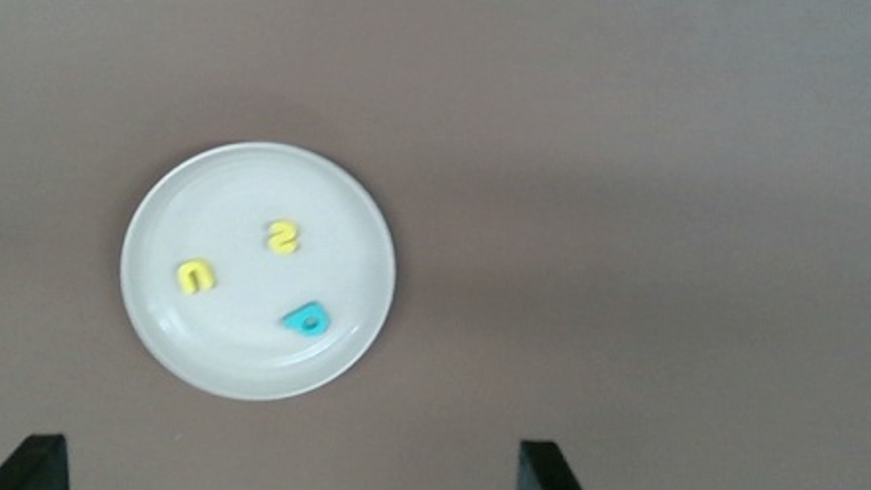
fingertip distance (the yellow letter at pixel 194,273) - 0.427 meters
